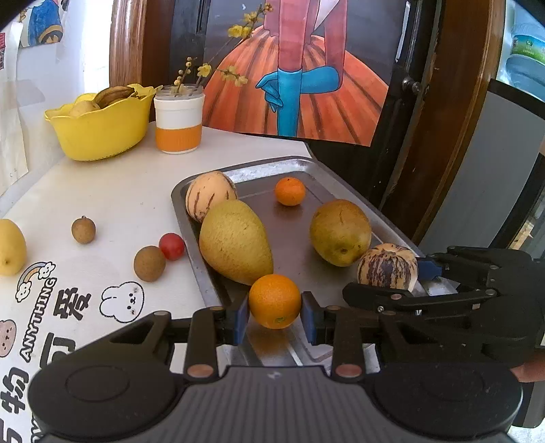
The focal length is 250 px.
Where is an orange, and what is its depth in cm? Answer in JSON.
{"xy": [274, 301], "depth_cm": 13.8}
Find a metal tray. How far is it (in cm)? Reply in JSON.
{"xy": [308, 164], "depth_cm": 33.8}
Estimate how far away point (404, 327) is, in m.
0.080
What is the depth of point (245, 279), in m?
0.183
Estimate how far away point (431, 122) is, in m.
0.649
